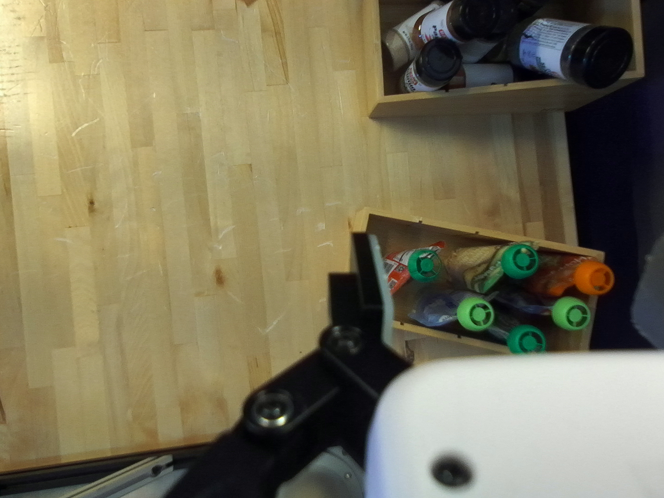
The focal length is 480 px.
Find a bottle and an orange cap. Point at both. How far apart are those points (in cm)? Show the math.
Bottle: at (578, 52), depth ~ 45.4 cm
Orange cap: at (594, 275), depth ~ 45.0 cm
Offset across the image ~ 21.0 cm
Depth offset = 45.4 - 45.0 = 0.4 cm
Distance = sqrt(offset across the image**2 + depth offset**2) = sqrt(21.0**2 + 0.4**2) = 21.0 cm
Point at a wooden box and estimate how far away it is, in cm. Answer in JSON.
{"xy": [551, 94], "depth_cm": 54.6}
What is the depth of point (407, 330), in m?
0.605
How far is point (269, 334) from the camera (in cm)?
59.3
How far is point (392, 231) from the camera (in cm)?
60.2
